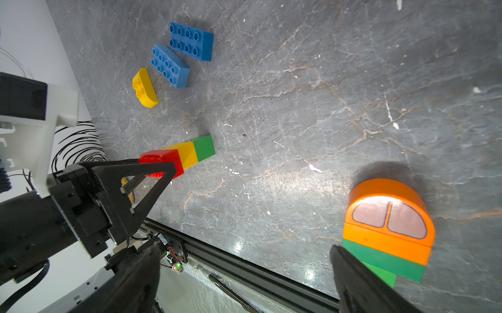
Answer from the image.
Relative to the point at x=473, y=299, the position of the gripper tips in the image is higher.
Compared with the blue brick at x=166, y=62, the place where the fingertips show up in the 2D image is lower.
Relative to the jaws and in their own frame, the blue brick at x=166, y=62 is 4.9 inches to the left, 3.5 inches up and 9.3 inches forward.
